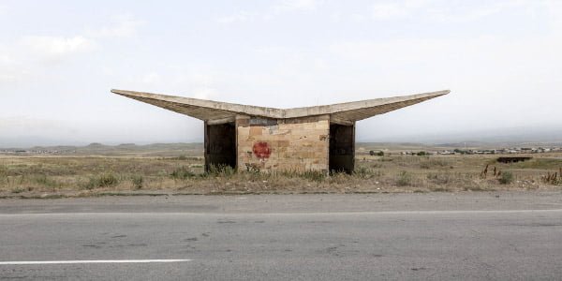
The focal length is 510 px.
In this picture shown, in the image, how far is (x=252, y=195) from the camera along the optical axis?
14617 mm

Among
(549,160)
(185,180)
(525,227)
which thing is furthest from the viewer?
(549,160)

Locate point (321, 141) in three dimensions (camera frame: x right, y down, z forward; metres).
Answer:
(1.53, 0.05, 19.30)

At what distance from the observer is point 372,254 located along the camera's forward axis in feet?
22.7

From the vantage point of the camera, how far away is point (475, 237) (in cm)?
809

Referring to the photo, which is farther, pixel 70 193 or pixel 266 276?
pixel 70 193

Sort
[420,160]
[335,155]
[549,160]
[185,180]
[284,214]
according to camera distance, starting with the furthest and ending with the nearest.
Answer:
[420,160]
[549,160]
[335,155]
[185,180]
[284,214]

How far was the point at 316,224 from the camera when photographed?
9.32m

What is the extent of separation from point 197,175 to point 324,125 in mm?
5544

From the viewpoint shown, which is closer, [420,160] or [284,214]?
[284,214]

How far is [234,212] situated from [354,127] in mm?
13363

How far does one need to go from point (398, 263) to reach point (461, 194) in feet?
30.7

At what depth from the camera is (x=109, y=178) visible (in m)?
17.3

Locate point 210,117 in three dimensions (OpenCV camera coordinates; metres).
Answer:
(-2.97, -0.96, 21.52)

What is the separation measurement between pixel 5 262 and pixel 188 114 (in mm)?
15401

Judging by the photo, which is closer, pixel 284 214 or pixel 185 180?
pixel 284 214

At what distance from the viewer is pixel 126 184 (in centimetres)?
1672

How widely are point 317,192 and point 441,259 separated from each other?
8703 millimetres

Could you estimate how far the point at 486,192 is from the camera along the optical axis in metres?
15.6

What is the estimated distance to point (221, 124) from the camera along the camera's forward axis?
73.7 feet

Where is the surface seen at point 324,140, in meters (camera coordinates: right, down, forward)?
(1.64, -0.02, 19.28)

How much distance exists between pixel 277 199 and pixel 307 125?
6216 millimetres

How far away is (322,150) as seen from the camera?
1933cm
